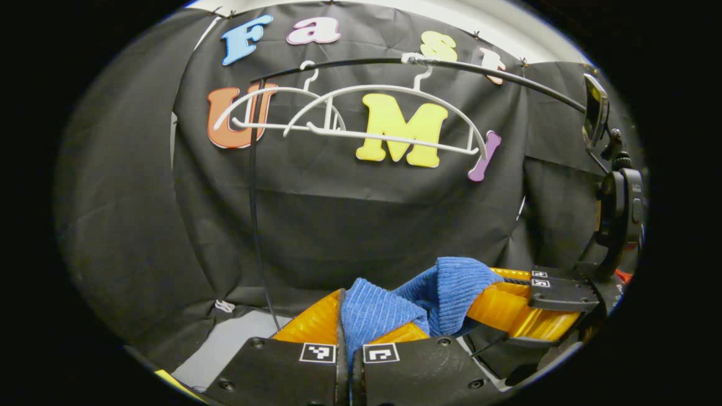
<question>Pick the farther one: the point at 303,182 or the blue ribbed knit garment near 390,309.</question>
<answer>point at 303,182</answer>
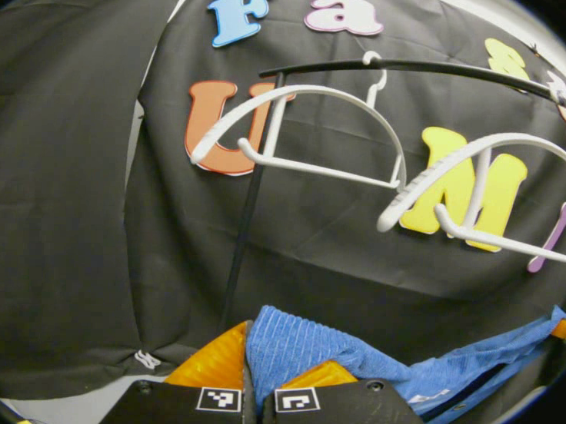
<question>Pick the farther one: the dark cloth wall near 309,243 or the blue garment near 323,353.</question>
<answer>dark cloth wall</answer>
